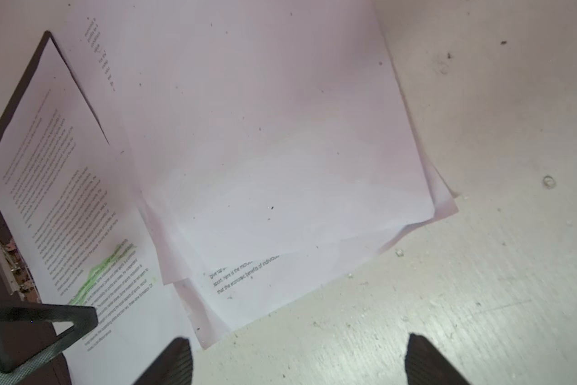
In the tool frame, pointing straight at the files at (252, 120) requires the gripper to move up.
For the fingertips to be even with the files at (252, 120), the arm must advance 14.1 centimeters.
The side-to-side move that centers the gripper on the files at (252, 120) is 2.7 centimeters left.
